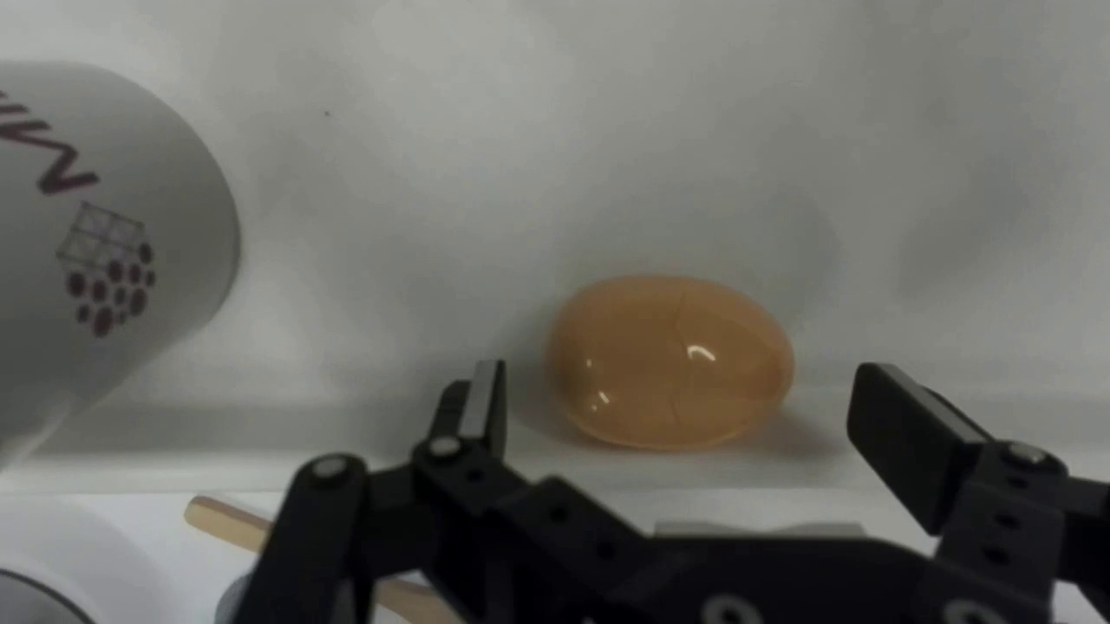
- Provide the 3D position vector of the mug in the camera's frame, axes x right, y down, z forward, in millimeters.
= (-93, -23, 135)
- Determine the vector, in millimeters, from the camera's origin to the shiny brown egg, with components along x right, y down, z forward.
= (27, 10, 151)
